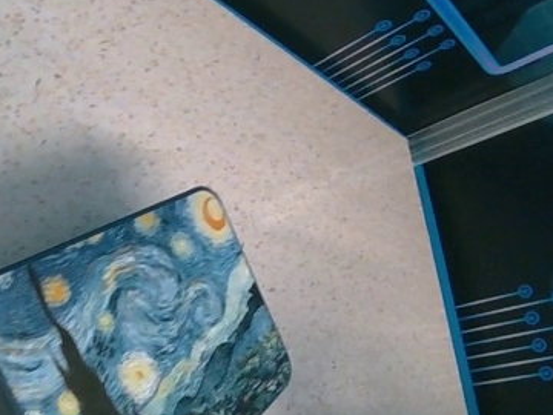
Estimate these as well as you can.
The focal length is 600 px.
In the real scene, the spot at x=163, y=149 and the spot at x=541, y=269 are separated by 59.1 cm, point to point.
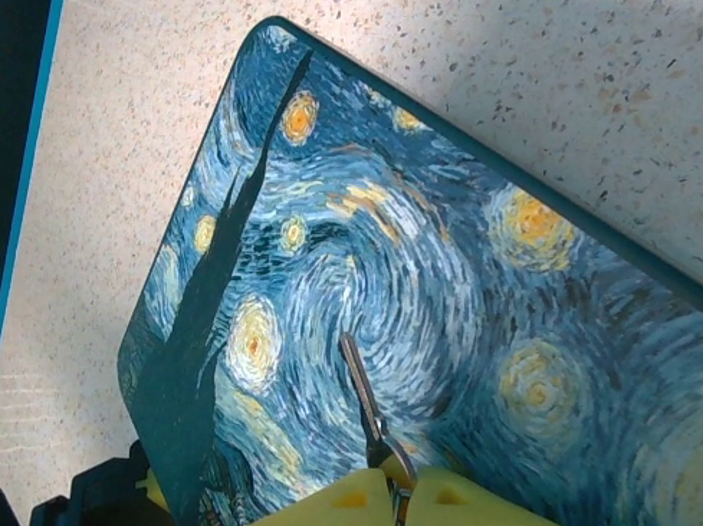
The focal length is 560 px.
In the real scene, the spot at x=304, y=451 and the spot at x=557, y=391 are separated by 6.2 cm, point to point.
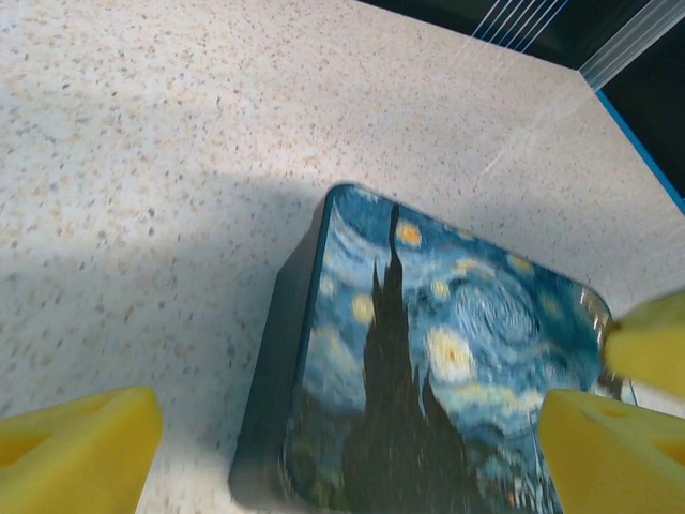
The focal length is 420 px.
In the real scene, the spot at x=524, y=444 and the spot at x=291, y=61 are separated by 31.2 cm, point to point.
